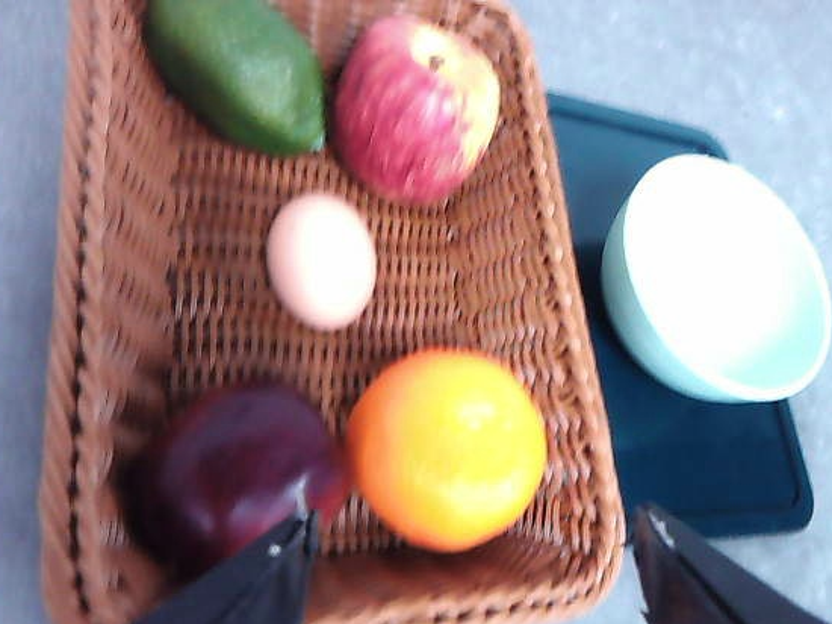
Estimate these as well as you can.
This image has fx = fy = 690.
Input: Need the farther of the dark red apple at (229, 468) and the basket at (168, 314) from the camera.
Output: My answer is the basket.
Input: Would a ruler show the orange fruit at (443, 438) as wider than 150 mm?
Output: no
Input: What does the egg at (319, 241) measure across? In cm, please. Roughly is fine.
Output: Around 4 cm, I'd say.
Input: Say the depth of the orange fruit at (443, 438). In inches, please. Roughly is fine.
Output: I'd estimate 10 in.
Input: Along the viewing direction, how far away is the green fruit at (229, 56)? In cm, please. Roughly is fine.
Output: I'd estimate 27 cm.
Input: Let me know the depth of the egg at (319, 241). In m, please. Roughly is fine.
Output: Maybe 0.27 m.
